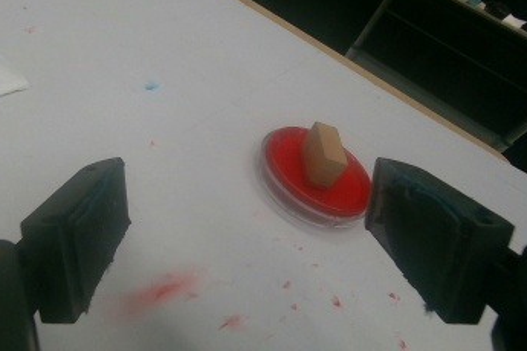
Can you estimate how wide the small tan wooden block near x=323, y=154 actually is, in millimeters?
Close to 24 millimeters.
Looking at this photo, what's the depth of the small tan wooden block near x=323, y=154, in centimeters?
18.6 centimeters, roughly.
